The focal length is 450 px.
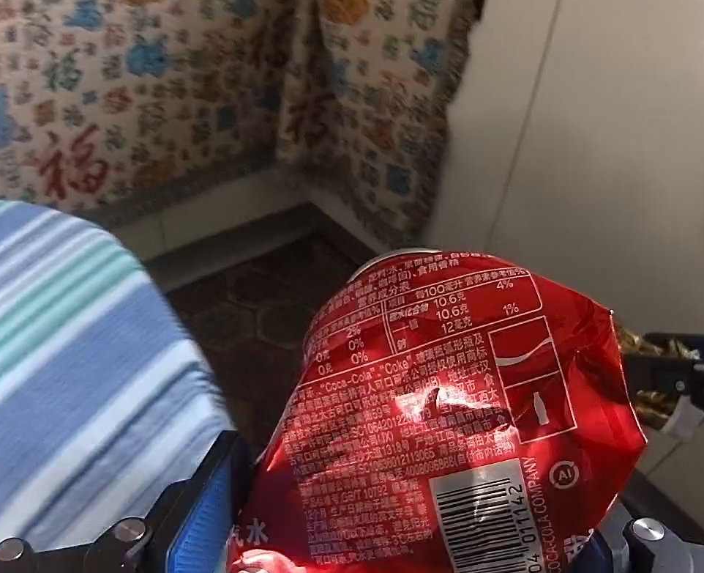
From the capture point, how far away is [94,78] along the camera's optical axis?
1.825 ft

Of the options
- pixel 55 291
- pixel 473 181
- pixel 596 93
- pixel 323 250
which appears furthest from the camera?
pixel 323 250

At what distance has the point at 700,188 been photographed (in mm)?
382

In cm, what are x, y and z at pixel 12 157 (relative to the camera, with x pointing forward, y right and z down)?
(52.5, -51.8, -20.5)

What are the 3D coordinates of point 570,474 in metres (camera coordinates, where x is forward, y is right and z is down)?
(0.074, 0.042, 0.036)

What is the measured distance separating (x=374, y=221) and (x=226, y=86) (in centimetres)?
36.3

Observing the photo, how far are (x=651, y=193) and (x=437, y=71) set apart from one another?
335 millimetres

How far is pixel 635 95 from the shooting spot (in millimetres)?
408

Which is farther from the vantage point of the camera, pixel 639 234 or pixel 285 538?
pixel 639 234

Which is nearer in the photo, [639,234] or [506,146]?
[639,234]

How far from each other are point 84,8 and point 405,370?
694mm

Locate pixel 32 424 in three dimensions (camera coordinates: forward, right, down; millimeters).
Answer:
(177, -162, 65)

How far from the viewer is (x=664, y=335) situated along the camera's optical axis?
20.4 centimetres

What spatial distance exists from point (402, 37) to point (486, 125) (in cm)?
18.0

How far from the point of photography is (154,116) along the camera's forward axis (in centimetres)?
66.1

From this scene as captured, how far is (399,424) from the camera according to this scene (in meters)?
0.089

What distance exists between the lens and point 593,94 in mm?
452

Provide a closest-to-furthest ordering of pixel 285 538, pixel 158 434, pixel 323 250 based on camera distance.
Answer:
pixel 285 538, pixel 158 434, pixel 323 250

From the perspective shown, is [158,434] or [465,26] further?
[465,26]

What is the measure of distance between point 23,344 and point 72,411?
0.068 m

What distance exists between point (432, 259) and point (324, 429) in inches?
1.83

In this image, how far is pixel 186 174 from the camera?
0.773 meters

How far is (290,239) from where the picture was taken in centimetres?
109.3
